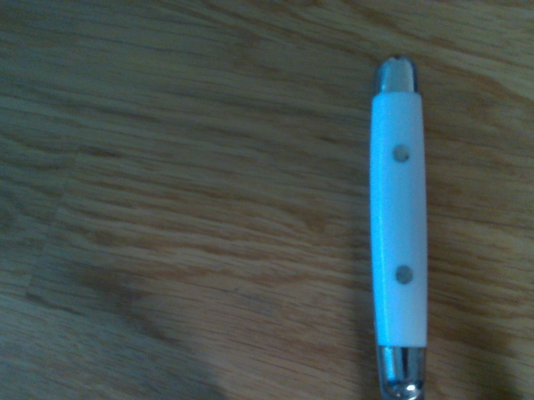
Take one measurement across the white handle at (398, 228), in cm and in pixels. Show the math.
True span ≈ 1.5 cm
Endpoints: (371, 228), (427, 228)
Apparent span = 427 − 371 = 56 px
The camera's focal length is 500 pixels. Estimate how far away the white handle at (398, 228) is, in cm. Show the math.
Distance from the camera = focal length × true span ÷ apparent span = 500 × 1.5 ÷ 56 = 13.4 cm
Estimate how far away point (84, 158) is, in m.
0.163
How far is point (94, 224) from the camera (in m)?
0.159
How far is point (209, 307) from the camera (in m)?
0.154
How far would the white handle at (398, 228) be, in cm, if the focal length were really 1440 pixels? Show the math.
Distance from the camera = focal length × true span ÷ apparent span = 1440 × 1.5 ÷ 56 = 38.6 cm
